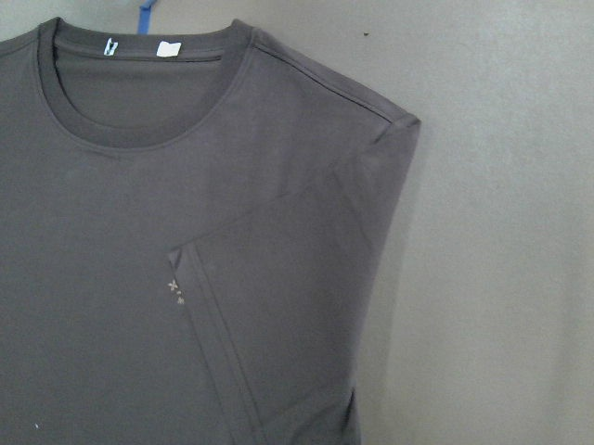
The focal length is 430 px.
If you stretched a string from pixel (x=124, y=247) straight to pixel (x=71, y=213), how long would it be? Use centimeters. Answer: 5.8cm
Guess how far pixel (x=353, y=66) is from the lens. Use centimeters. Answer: 31.4cm
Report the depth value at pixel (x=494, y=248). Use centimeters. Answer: 27.4cm
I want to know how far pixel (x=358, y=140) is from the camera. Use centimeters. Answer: 30.3cm
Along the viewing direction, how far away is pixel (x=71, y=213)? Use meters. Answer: 0.346m
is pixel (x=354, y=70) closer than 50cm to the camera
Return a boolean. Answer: True
